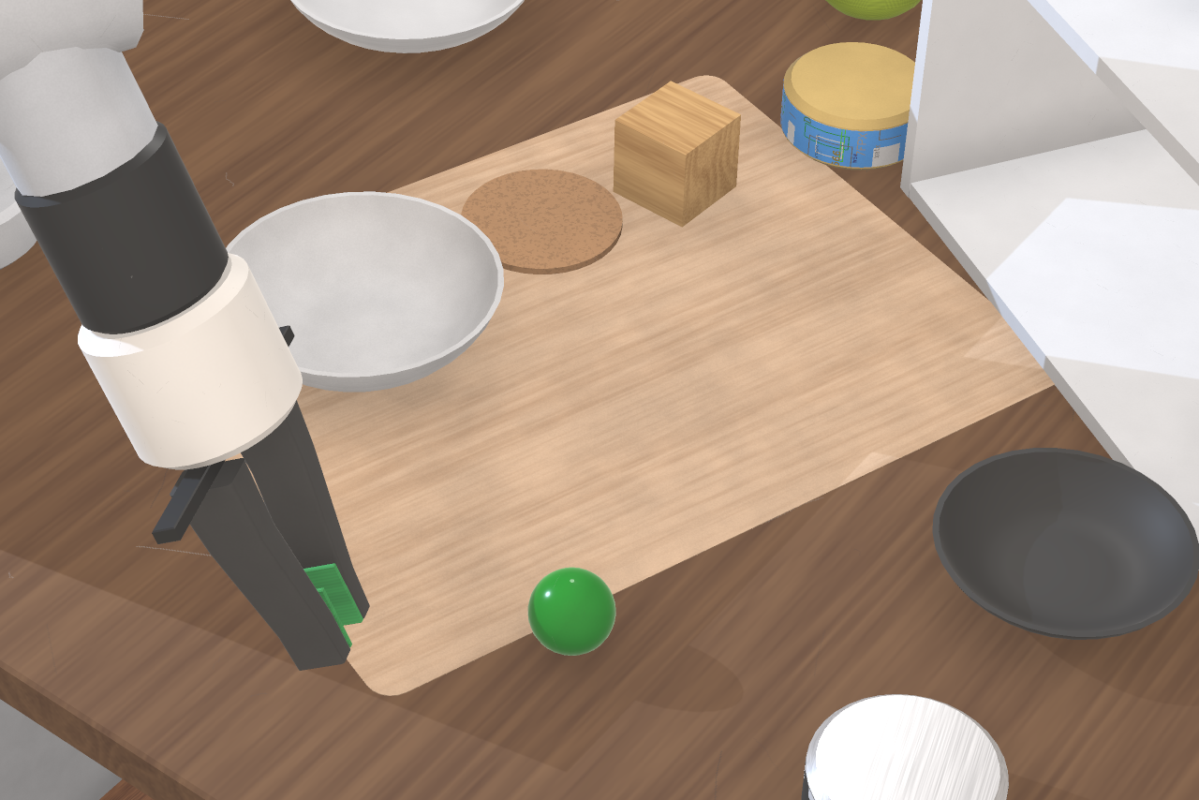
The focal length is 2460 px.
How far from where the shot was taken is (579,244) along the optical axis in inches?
52.53

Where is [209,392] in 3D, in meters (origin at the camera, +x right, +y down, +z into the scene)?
(-0.140, -0.003, 0.882)

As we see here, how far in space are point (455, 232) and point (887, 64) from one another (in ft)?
0.94

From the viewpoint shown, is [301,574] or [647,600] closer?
[301,574]

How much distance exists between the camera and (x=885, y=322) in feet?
4.25

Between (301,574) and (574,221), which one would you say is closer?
(301,574)

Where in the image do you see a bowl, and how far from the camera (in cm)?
(1066, 543), 117.1 cm

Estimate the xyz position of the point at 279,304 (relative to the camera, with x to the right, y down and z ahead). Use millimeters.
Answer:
(-167, -50, 1285)

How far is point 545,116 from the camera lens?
1.43 meters

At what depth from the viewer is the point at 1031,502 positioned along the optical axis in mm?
1186

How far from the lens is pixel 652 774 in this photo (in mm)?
1068

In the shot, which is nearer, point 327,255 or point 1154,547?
point 1154,547

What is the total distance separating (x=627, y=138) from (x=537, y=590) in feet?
1.10

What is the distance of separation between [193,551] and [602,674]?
20.8 centimetres

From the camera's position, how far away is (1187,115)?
1.11 metres

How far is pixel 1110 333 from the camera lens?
127.7 cm

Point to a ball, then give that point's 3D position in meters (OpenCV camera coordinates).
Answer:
[571,611], at (-0.012, 0.094, 1.091)

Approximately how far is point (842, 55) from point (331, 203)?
318mm

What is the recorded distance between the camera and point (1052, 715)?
109.6cm
